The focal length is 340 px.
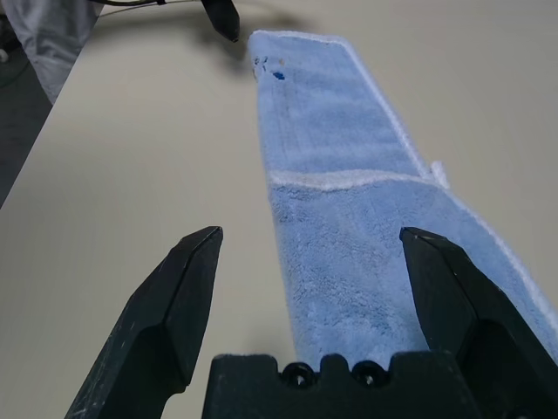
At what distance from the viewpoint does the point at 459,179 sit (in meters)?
0.246

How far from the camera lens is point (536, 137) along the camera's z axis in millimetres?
283

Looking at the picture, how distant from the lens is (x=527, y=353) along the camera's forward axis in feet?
0.220

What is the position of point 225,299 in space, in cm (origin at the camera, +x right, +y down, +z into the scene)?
(-2.6, 4.8, 18.3)

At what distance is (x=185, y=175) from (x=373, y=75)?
0.701 feet

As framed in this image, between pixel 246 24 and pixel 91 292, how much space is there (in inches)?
13.70

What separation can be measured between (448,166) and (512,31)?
30.0 centimetres

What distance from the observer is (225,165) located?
250mm

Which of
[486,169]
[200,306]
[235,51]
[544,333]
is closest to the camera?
[200,306]

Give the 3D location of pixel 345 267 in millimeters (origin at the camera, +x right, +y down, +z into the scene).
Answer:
(39, 31, 186)

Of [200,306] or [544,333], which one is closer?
[200,306]

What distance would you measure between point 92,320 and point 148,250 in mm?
47

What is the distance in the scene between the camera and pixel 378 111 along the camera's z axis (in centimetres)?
28.8

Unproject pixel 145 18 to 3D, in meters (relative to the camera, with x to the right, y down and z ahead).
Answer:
(-0.155, -0.230, 0.410)

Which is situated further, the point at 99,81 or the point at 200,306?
the point at 99,81

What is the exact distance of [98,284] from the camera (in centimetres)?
18.6

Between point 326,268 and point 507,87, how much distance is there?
0.292 meters

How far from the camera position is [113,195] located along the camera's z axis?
0.745ft

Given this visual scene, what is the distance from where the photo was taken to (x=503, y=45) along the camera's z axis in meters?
0.394

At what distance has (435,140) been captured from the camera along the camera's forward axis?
0.897ft

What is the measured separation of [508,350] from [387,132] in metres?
0.222

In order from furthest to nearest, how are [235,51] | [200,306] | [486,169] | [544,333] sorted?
[235,51] > [486,169] > [544,333] > [200,306]
